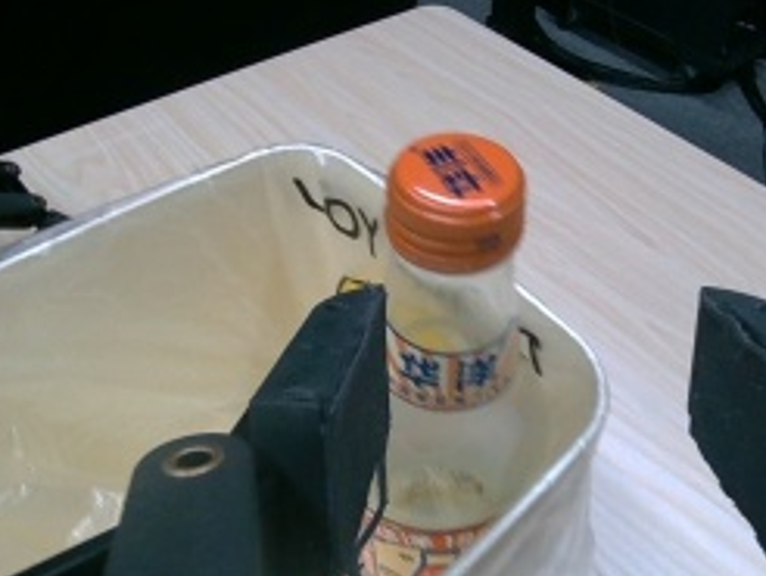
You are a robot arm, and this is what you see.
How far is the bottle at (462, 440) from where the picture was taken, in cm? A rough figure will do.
Roughly 17 cm
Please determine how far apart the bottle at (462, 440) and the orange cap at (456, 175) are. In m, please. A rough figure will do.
Roughly 0.07 m
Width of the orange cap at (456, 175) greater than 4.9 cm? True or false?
False
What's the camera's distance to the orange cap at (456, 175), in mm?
Roughly 133 mm
